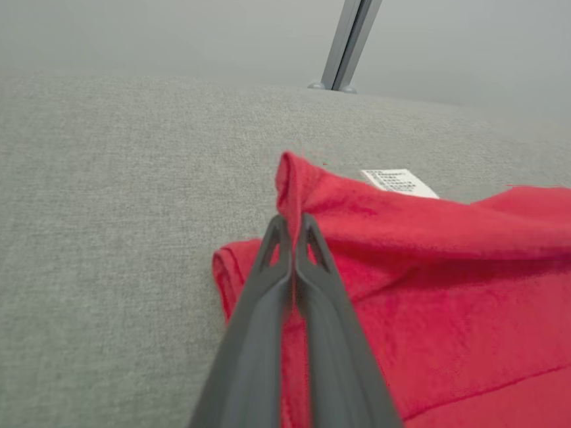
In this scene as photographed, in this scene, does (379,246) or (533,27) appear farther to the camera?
(533,27)

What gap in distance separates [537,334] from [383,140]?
0.562ft

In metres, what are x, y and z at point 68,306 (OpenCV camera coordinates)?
(-0.085, 0.036, 0.129)

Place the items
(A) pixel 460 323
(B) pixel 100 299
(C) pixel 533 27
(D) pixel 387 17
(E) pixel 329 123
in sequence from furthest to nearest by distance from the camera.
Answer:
1. (C) pixel 533 27
2. (D) pixel 387 17
3. (E) pixel 329 123
4. (A) pixel 460 323
5. (B) pixel 100 299

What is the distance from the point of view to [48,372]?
0.370 feet

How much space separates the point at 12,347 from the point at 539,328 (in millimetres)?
240

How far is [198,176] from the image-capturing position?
191mm

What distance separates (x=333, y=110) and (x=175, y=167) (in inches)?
6.55

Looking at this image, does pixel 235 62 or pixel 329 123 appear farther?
pixel 235 62

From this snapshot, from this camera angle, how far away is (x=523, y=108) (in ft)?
2.483

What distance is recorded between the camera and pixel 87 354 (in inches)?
4.68

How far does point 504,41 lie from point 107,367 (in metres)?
0.826

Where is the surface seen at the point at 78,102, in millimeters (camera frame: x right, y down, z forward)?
(-147, -79, 229)

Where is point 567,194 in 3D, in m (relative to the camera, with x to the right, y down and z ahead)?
(0.236, -0.016, 0.251)

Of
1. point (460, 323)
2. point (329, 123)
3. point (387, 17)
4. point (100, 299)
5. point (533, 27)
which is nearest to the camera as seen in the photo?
point (100, 299)

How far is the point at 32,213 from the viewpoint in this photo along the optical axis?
0.507ft

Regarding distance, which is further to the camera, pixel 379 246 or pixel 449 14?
pixel 449 14

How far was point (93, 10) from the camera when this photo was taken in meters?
0.470

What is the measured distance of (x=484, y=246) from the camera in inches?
6.95

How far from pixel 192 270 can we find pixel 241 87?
0.677ft

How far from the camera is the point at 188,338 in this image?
0.422ft

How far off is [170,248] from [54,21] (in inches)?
20.73

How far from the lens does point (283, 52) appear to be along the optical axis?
56.8 centimetres
